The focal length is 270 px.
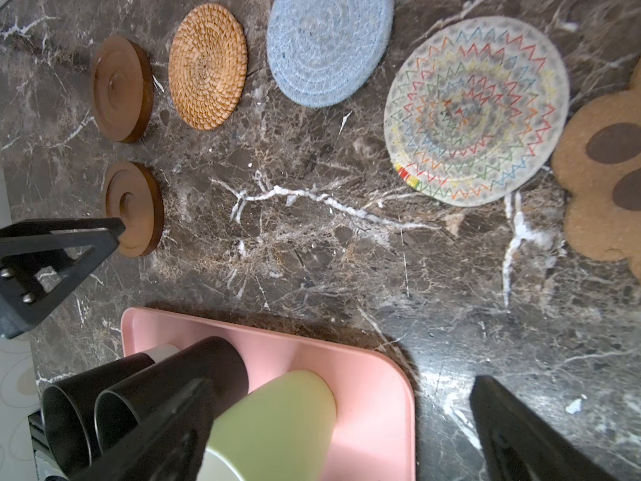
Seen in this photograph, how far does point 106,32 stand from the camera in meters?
0.352

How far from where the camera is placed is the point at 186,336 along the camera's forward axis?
332 millimetres

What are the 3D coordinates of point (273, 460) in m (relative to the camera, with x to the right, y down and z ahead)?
(-0.027, 0.122, 0.163)

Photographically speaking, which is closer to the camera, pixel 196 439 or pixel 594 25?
pixel 196 439

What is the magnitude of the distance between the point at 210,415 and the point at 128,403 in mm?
167

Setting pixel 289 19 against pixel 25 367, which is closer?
pixel 289 19

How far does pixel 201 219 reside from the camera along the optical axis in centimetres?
30.4

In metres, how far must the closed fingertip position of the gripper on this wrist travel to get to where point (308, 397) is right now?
0.136

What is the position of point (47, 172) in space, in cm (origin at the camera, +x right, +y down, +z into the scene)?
(-43.3, -10.3, 46.8)

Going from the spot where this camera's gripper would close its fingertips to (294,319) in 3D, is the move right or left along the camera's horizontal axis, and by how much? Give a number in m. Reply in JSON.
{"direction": "left", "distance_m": 0.030}

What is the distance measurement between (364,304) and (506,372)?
107 mm

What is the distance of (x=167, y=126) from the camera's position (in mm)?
315

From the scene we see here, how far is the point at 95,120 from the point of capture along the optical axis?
0.362 metres

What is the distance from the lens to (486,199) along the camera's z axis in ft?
0.526

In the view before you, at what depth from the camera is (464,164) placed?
6.55 inches

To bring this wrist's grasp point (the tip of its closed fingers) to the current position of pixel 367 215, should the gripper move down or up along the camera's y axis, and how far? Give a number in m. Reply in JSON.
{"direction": "up", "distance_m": 0.068}

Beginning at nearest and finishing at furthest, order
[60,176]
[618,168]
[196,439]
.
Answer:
[196,439] → [618,168] → [60,176]

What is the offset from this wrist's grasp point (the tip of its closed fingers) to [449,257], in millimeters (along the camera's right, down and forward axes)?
(84, -38, 88)

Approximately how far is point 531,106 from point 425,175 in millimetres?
68

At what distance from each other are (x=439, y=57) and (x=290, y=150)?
130 millimetres

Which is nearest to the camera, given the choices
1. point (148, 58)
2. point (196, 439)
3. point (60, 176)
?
point (196, 439)

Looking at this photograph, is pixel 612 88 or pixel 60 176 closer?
pixel 612 88

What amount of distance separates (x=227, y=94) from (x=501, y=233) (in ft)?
0.839

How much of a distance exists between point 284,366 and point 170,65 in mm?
311

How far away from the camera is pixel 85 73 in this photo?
0.385 meters

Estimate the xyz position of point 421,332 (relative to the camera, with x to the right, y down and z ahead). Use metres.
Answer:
(0.077, 0.065, 0.198)

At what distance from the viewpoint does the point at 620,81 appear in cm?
13.1
